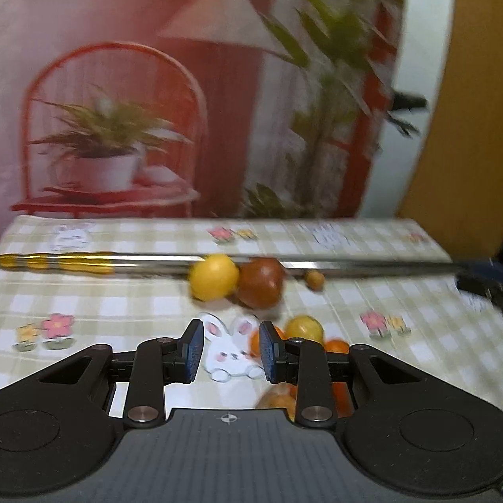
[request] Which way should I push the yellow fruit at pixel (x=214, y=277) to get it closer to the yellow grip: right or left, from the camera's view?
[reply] left
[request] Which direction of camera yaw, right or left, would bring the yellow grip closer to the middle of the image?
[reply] left
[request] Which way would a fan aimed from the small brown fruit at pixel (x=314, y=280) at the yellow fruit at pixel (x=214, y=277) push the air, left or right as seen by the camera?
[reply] left
